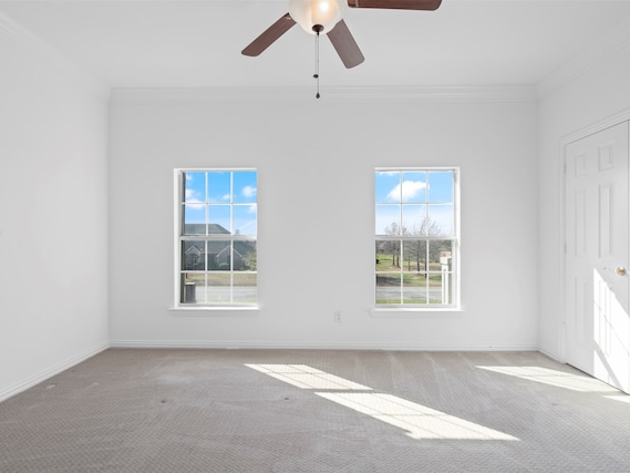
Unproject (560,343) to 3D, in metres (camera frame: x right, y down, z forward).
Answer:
(2.38, 1.04, 4.11)

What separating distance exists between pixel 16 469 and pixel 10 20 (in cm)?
301

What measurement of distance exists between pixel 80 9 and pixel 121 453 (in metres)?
2.94

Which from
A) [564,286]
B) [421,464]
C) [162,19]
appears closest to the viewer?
[421,464]

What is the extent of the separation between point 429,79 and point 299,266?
2.34 metres

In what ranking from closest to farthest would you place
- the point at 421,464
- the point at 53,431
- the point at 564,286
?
the point at 421,464
the point at 53,431
the point at 564,286

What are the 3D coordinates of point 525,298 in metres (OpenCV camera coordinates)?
(2.24, 0.66, 4.53)

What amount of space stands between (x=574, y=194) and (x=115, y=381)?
437 cm

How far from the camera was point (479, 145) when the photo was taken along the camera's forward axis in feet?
15.0

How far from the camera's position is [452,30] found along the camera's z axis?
10.8 feet

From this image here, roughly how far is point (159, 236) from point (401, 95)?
9.90 feet

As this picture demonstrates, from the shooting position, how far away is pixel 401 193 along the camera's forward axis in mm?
4795

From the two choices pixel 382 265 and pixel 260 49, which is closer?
pixel 260 49

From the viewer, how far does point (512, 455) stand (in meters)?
2.34

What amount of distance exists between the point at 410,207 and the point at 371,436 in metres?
2.77

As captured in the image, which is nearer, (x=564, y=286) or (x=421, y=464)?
(x=421, y=464)

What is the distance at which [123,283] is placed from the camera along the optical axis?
4.72m

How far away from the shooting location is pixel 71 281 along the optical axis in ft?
13.2

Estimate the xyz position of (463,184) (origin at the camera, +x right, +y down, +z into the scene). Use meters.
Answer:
(1.59, -0.56, 4.56)

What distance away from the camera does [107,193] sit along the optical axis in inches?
185

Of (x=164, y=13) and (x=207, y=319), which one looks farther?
(x=207, y=319)

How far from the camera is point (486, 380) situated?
359 cm

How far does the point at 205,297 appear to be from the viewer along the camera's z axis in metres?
4.86
